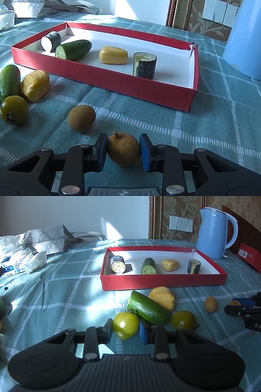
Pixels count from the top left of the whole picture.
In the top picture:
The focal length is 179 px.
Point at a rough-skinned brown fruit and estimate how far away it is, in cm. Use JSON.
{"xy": [123, 148], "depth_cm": 12.6}
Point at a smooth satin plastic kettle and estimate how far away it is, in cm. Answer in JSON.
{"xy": [260, 36], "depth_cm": 30.4}
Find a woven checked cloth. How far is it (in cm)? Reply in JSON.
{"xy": [244, 127], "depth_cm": 21.1}
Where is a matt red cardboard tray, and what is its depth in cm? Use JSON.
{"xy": [115, 84], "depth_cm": 23.5}
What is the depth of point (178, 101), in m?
0.217
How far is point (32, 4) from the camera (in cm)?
52.8
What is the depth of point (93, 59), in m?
0.316
